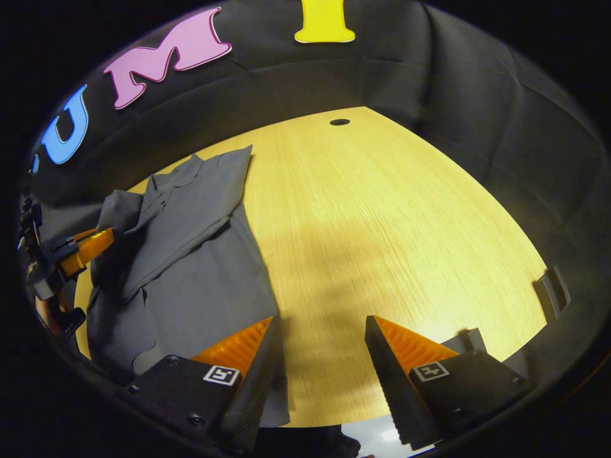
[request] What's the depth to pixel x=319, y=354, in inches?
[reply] Roughly 6.2 inches.
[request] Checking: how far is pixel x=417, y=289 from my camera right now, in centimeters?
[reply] Roughly 17.5 centimeters.
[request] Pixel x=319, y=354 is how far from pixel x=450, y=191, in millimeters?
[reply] Roughly 300 millimeters.
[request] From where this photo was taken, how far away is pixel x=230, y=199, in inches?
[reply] Roughly 11.8 inches.
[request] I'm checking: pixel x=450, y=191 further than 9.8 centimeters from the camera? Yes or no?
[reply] Yes.
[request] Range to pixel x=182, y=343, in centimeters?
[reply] Roughly 17.2 centimeters.
